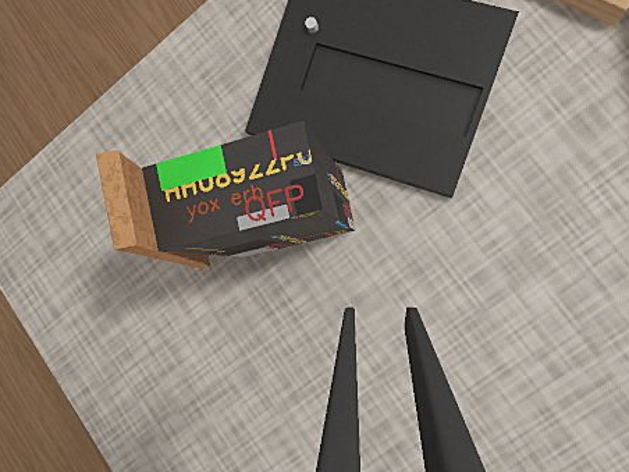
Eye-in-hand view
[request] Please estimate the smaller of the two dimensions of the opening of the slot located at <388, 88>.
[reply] 0.038 m
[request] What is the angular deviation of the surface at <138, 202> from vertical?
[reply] 15°
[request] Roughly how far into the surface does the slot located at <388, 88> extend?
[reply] 0.004 m
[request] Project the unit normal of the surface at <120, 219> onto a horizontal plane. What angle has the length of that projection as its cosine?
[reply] 75°
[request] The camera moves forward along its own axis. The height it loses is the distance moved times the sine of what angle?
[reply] 75°
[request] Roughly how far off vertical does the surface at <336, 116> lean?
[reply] 90°
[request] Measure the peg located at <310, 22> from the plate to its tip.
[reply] 0.007 m
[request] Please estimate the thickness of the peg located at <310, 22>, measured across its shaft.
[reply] 0.009 m
